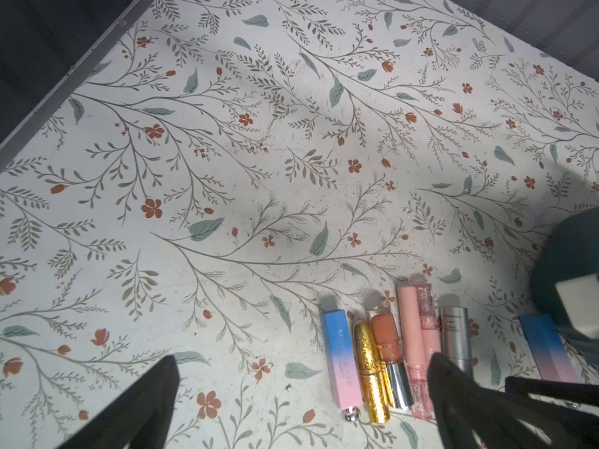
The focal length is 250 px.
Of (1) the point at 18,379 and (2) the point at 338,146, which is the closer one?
(1) the point at 18,379

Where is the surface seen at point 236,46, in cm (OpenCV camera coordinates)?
(-7.3, -19.5, 29.6)

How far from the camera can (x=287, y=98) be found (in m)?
0.289

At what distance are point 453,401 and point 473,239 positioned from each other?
25.4 centimetres

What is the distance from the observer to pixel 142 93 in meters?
0.260

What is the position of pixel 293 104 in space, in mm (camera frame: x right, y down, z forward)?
(-7, -128, 289)

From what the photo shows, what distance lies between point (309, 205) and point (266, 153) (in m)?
0.070

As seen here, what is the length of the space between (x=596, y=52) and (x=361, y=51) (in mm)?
373

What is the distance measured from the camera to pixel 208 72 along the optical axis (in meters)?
0.280

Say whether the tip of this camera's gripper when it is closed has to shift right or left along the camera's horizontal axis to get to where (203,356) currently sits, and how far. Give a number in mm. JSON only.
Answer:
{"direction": "left", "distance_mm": 80}

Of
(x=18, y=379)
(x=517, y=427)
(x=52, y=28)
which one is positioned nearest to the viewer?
(x=517, y=427)

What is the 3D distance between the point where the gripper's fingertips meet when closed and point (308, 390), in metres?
0.146

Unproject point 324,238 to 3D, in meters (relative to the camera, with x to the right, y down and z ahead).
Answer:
(0.025, 0.013, 0.254)

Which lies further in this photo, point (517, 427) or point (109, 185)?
point (109, 185)

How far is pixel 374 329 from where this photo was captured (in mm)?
225

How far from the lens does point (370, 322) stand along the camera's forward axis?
0.749ft

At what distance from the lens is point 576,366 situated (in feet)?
0.867

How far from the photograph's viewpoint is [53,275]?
20.6 cm

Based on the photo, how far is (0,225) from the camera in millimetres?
208

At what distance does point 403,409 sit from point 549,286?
19.4cm

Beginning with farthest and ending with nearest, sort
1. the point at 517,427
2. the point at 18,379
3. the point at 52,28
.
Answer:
the point at 52,28, the point at 18,379, the point at 517,427

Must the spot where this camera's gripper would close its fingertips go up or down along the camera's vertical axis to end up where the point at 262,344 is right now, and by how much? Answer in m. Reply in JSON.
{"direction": "down", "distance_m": 0.047}

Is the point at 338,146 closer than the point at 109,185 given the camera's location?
No

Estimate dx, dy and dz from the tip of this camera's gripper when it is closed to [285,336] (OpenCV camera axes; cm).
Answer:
(-1.3, 4.3, 12.8)

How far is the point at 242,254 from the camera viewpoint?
235 mm

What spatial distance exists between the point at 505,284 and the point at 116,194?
1.325ft

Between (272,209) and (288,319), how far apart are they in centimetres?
9.9
